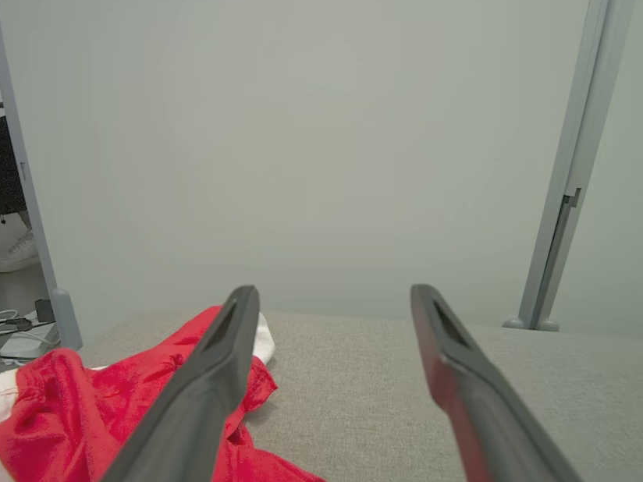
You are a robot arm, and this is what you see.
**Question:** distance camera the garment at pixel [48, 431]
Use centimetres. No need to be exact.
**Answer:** The estimated depth of the garment at pixel [48, 431] from the camera is 20 centimetres.

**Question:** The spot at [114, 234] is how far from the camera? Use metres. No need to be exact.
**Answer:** The camera sees the spot at [114, 234] at a depth of 0.76 metres.

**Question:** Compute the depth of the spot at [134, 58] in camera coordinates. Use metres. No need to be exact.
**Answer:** The camera is separated from the spot at [134, 58] by 0.64 metres.

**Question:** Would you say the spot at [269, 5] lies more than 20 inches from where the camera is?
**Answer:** Yes.

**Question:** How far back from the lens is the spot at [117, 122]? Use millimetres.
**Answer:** Seen from the camera, the spot at [117, 122] lies at a depth of 681 millimetres.

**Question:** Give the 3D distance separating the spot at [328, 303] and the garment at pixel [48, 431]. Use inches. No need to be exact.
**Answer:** The real-world distance between the spot at [328, 303] and the garment at pixel [48, 431] is approximately 23 inches.

